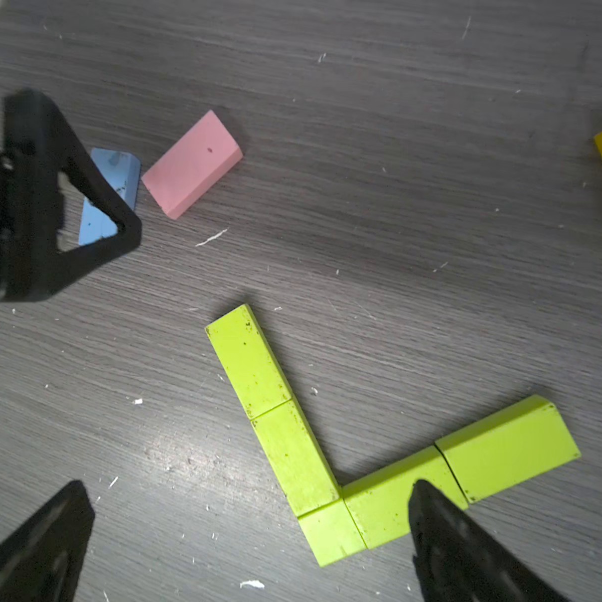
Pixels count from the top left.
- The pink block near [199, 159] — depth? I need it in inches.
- 8.3 in
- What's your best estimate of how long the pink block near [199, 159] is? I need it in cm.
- 6.0 cm
